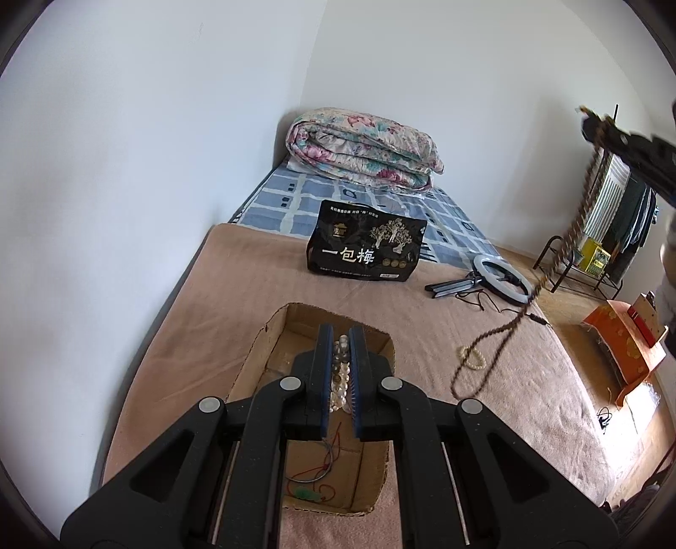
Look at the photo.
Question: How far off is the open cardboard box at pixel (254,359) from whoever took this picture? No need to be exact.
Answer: 296 mm

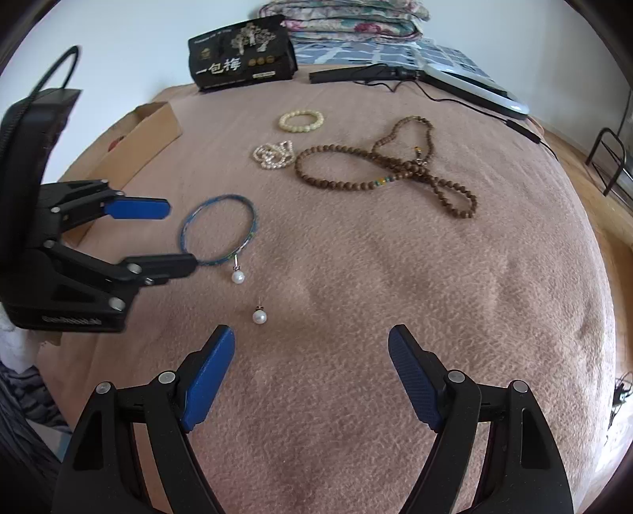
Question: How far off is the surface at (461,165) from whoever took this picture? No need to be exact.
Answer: 200 mm

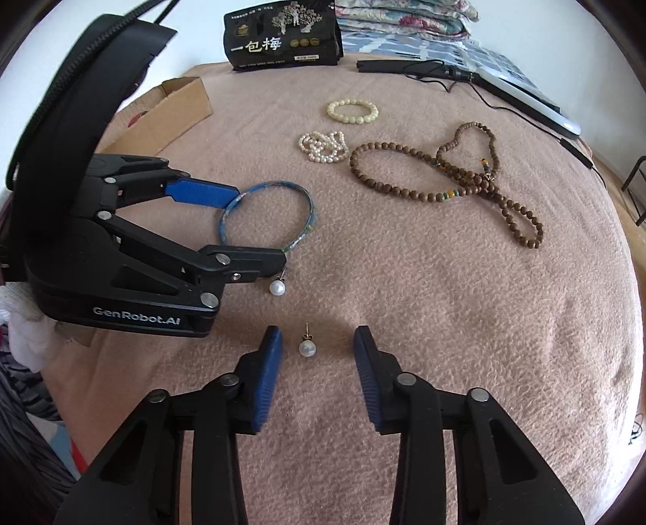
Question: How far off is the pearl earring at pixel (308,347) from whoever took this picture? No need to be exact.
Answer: 121 mm

